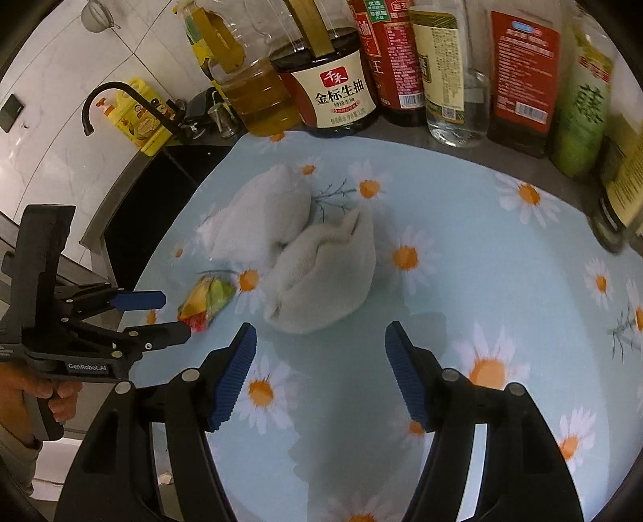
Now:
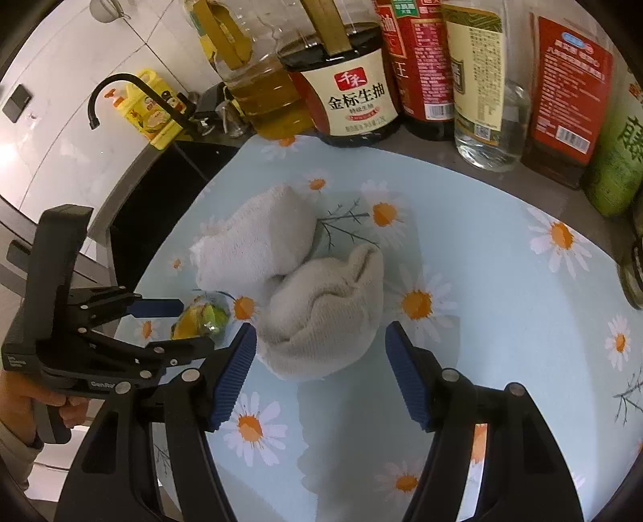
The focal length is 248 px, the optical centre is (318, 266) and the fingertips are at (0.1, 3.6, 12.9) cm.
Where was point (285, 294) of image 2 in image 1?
[287, 261]
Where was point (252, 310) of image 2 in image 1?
[257, 281]
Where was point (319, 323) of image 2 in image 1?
[319, 278]
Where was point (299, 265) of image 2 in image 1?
[297, 235]
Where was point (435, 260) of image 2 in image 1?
[417, 221]
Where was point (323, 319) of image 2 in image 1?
[323, 275]
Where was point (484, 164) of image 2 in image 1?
[454, 142]
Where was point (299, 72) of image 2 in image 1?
[289, 72]
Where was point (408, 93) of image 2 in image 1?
[384, 86]
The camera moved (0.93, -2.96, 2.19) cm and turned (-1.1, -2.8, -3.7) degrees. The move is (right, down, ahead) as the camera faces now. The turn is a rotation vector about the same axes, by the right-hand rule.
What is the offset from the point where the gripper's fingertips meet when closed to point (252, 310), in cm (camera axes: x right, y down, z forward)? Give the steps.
In image 1: (257, 281)
Lens distortion: small
Without the rotation = (257, 281) rotated by (1.1, 2.8, 3.7) degrees = (269, 273)
Parallax in y = 273 - 310 = -37 px
Pixels from centre = 273 - 266 = 7 px
Depth = (focal length * move down - pixels from centre * move ahead) / parallax = (248 * (-2.96) - 7 * 2.19) / (-37) = (-734.08 - 15.33) / (-37) = -749.41 / (-37) = 20.3 cm
Right of the camera ≈ -5.6 cm
Down from the camera ≈ 3.8 cm
From the fingertips = (right, down, depth) - fingertips = (-5.6, 3.8, 20.3) - (0.1, 3.6, 12.9) = (-5.7, 0.2, 7.4) cm
Between the fingers? no
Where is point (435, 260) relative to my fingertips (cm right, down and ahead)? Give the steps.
In image 1: (417, 221)
Lens distortion: too large to triangulate
Estimated depth ≈ 15.4 cm
Right of the camera ≈ 7.9 cm
Down from the camera ≈ -0.4 cm
From the fingertips = (right, down, depth) - fingertips = (7.9, -0.4, 15.4) - (0.1, 3.6, 12.9) = (7.8, -4.0, 2.5) cm
Between the fingers? no
